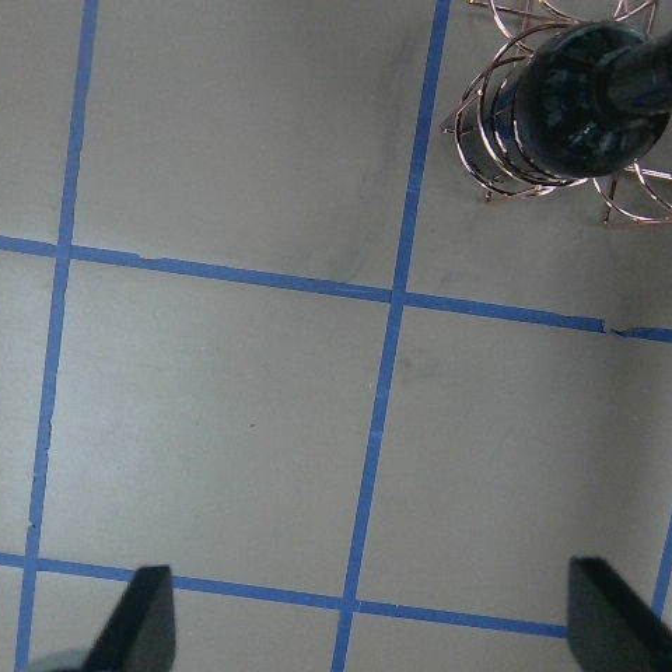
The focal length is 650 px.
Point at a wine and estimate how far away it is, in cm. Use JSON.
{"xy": [584, 108], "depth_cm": 28.9}
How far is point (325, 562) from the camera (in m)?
0.495
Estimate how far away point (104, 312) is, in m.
0.472
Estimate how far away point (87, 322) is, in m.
0.473
